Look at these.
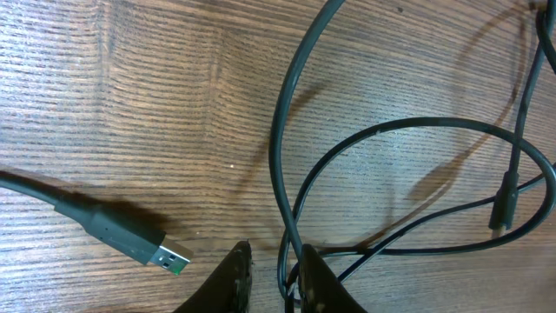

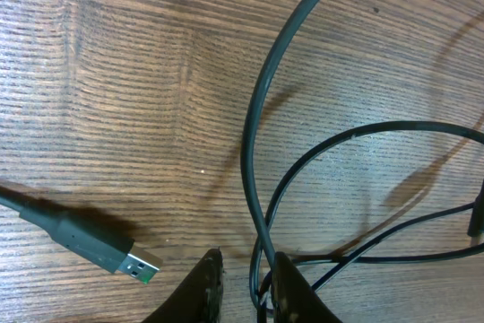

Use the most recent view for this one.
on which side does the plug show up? left
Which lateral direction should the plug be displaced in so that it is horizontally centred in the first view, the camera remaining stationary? right
